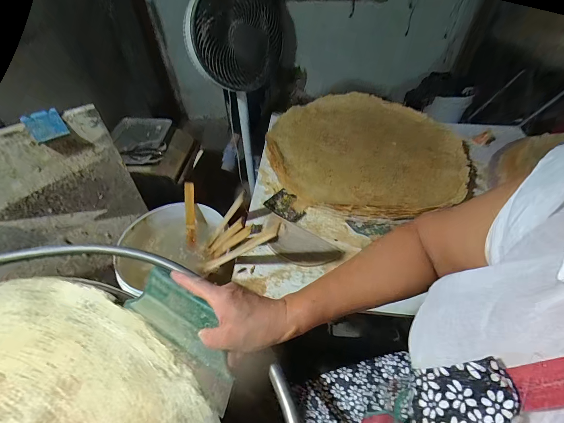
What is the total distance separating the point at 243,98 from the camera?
1.090 m

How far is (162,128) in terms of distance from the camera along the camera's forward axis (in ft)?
4.195

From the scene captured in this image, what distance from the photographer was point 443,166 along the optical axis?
87.4 cm

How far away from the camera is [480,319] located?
0.206 meters

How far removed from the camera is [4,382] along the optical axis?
0.368 meters

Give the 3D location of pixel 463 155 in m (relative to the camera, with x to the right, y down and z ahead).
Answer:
(0.576, -0.178, 0.915)

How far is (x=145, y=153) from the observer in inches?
34.70

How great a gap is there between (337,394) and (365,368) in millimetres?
59

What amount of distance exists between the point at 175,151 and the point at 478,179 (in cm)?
117.3

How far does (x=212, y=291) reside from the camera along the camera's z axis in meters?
0.334

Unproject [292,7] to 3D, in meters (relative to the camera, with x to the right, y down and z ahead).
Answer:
(0.074, -1.449, 2.053)

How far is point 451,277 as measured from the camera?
0.234 meters

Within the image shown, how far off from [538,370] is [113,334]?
1.533ft

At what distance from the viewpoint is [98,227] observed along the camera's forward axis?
0.813 metres

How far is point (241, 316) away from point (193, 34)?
78.6 cm

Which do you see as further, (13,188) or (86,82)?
(86,82)

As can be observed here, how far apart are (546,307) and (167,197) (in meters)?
1.153

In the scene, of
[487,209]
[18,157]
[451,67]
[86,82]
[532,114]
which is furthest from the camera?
[451,67]

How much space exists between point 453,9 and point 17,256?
82.34 inches

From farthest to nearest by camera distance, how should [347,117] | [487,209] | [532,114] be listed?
[532,114]
[347,117]
[487,209]

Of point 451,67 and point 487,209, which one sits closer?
point 487,209

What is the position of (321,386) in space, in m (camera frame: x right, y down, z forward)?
(0.064, 0.283, 0.464)

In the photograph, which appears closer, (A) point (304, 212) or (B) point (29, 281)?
(B) point (29, 281)
